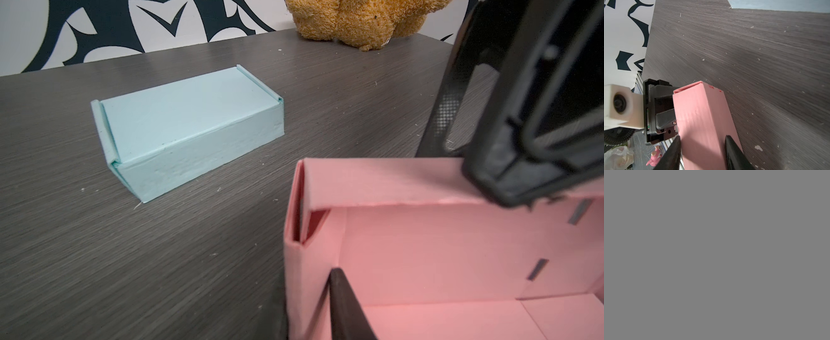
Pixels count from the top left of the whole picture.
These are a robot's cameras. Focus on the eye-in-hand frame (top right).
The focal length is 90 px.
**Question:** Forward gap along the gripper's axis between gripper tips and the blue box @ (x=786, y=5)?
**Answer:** Approximately 92 mm.

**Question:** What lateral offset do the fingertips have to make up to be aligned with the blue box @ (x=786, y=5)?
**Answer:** 111 mm to the right, more or less.

